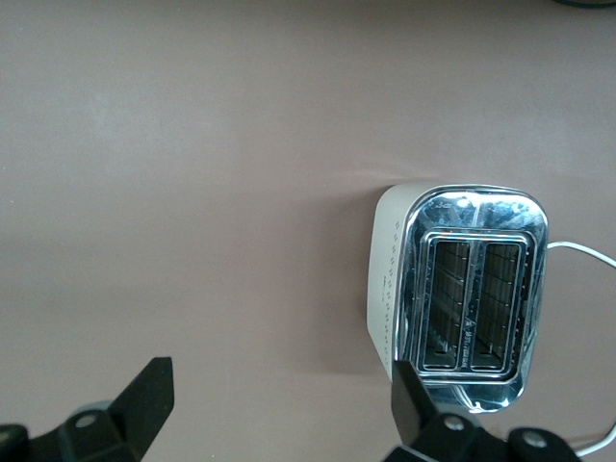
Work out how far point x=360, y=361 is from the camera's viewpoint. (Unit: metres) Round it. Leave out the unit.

0.58

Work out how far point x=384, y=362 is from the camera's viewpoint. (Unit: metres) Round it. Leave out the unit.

0.44

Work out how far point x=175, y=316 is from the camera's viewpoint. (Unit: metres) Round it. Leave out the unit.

0.56

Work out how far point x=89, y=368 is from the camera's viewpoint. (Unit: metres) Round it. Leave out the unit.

0.57

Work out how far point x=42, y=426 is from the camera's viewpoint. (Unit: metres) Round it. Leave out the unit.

0.58

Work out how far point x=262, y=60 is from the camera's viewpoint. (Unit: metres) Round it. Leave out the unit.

0.51

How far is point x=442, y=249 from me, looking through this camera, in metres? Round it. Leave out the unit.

0.39

